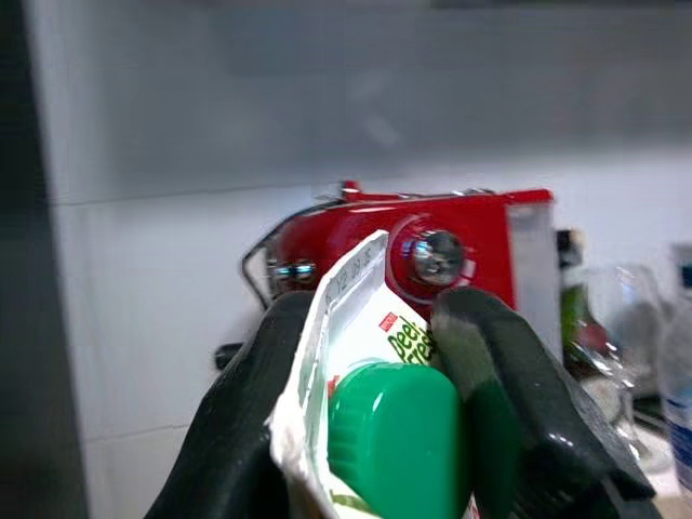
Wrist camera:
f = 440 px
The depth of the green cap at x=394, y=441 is 6 cm.
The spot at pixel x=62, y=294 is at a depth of 52 cm.
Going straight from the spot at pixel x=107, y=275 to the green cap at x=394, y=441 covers 56 cm.
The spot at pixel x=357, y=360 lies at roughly 8 cm from the camera.
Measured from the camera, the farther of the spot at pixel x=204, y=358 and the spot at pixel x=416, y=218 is the spot at pixel x=204, y=358.
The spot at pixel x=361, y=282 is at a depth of 9 cm.
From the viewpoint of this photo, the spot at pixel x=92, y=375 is 53 cm away.
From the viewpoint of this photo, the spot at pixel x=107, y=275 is 53 cm away.
